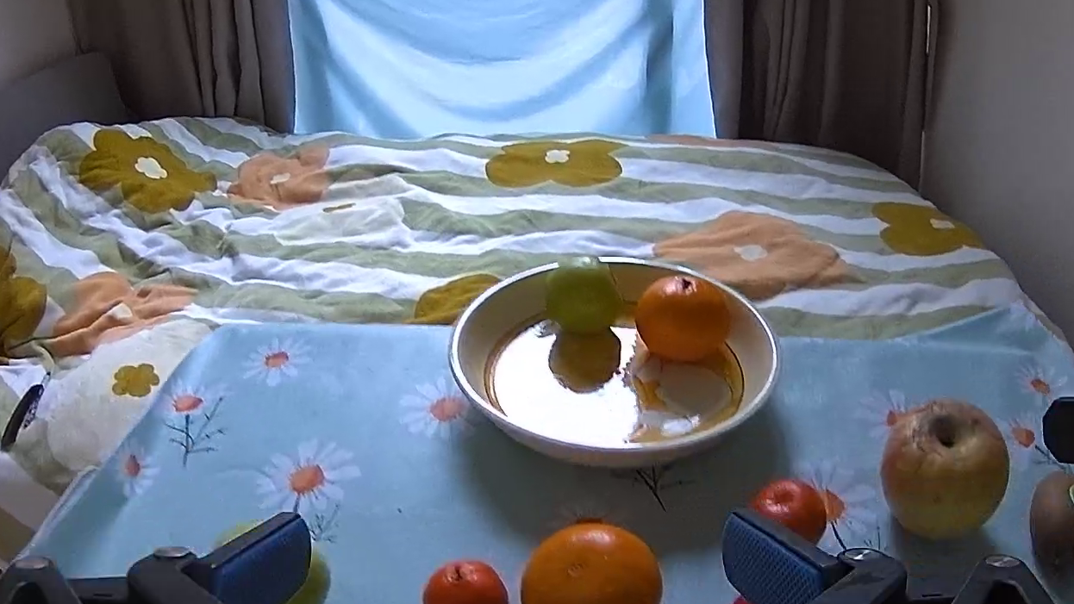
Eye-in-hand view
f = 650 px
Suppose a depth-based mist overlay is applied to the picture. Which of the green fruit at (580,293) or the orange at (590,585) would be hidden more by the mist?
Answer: The green fruit
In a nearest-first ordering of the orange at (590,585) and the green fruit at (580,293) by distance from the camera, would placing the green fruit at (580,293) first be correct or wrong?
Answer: Wrong
